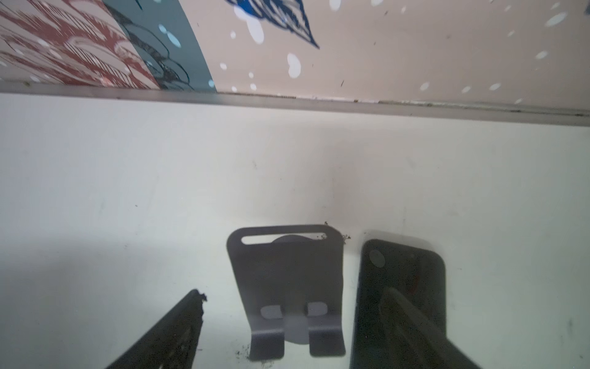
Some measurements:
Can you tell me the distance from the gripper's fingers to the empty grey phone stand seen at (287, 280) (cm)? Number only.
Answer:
2.1
